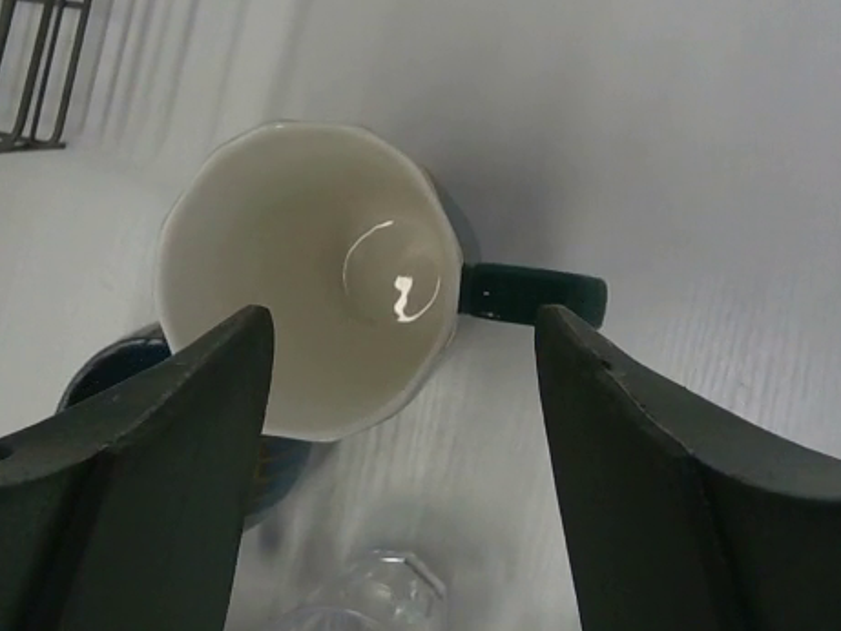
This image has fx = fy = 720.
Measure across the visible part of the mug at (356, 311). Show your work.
Physical size ≈ 7.3 cm
Endpoints: (277, 435), (435, 190)
Size in pixels = √((435 − 277)² + (435 − 190)²) = 292 px
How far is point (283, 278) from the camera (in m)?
0.24
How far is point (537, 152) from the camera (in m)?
0.28
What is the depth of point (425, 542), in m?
0.28
